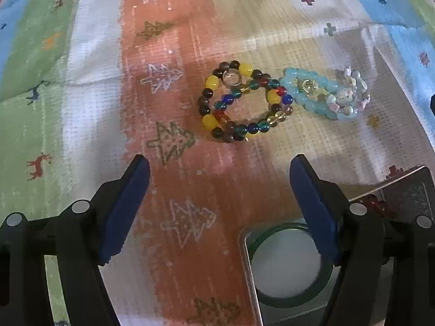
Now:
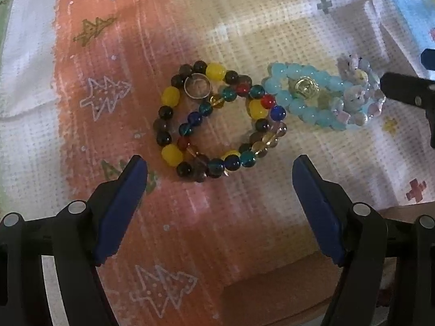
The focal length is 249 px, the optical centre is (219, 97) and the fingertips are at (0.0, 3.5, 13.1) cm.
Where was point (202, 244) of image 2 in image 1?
[225, 189]
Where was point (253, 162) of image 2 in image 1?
[267, 129]
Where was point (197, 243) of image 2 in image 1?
[221, 187]
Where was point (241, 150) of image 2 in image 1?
[260, 122]
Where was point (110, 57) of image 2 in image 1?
[168, 51]
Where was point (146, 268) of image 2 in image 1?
[178, 202]
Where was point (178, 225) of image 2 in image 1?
[208, 172]
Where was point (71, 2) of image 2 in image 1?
[134, 6]
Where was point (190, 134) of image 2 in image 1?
[224, 109]
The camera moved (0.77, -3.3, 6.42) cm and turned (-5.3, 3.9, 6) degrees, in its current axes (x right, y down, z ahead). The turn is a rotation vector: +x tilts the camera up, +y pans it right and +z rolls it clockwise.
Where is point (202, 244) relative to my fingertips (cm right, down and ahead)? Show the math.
Same point in image 1: (225, 189)
Lens distortion: too large to triangulate
Depth ≈ 12.9 cm
Right of the camera ≈ -1.0 cm
Down from the camera ≈ 8.8 cm
From the fingertips = (right, down, depth) - fingertips = (-1.0, 8.8, 12.9) - (0.0, 3.5, 13.1) = (-1.0, 5.3, -0.2) cm
Between the fingers? no
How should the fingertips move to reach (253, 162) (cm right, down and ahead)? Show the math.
Same point in image 1: (267, 129)
Lens distortion: small
Corrected for the turn = (267, 129) rotated by (5.3, -3.9, -6) degrees = (251, 101)
Parallax in y = 101 - 162 = -61 px
Pixels from centre = 101 - 97 = 4 px
Depth = (focal length · move down - pixels from centre · move ahead) / parallax = (249 · (-3.3) - 4 · 6.42) / (-61) = (-821.7 - 25.68) / (-61) = -847.38 / (-61) = 13.9 cm
Right of the camera ≈ 1.9 cm
Down from the camera ≈ 3.8 cm
From the fingertips = (right, down, depth) - fingertips = (1.9, 3.8, 13.9) - (0.0, 3.5, 13.1) = (1.9, 0.3, 0.8) cm
Between the fingers? maybe
